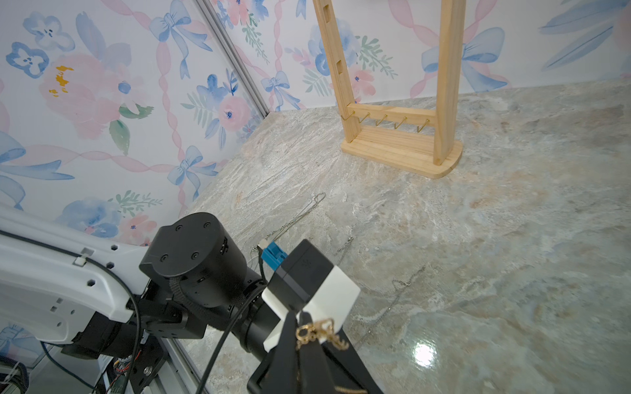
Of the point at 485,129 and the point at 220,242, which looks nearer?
the point at 220,242

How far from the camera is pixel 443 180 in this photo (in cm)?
39.2

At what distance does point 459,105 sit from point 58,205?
3.233 feet

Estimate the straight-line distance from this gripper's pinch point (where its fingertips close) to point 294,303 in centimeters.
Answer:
3.4

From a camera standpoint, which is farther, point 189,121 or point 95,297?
point 189,121

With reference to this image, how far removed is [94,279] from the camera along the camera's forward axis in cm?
19.9

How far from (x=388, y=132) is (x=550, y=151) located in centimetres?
26.1

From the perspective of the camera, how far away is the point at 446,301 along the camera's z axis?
28.5 cm

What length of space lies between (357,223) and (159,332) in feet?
1.062

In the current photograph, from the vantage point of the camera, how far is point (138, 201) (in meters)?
0.686

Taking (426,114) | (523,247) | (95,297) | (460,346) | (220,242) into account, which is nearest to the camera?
(220,242)

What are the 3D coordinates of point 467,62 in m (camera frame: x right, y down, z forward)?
(0.362, -0.273, 0.478)

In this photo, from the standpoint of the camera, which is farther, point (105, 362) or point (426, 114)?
point (105, 362)

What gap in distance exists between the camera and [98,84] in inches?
22.48

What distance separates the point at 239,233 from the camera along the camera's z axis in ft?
1.767

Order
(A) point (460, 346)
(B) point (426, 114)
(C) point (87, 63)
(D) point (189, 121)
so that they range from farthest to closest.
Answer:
(D) point (189, 121) > (C) point (87, 63) > (B) point (426, 114) > (A) point (460, 346)

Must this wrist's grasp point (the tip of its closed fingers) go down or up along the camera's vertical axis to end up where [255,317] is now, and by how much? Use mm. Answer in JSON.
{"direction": "down", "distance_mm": 50}

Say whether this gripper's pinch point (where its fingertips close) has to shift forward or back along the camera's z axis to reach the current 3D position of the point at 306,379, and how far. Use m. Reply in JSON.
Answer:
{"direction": "back", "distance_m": 0.035}

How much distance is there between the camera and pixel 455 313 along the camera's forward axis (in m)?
0.274

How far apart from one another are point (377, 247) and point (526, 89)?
42.3cm

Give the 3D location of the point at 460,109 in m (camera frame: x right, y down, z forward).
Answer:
(0.345, -0.177, 0.477)

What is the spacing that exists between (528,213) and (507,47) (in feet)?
1.079

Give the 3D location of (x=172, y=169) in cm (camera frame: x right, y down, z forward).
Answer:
(-43.6, -8.6, 74.4)

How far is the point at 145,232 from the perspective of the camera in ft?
2.347

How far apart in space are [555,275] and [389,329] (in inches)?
7.86

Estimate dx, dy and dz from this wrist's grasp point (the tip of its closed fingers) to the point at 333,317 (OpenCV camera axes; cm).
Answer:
(1.6, 0.8, 2.1)

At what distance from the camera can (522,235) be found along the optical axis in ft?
0.965
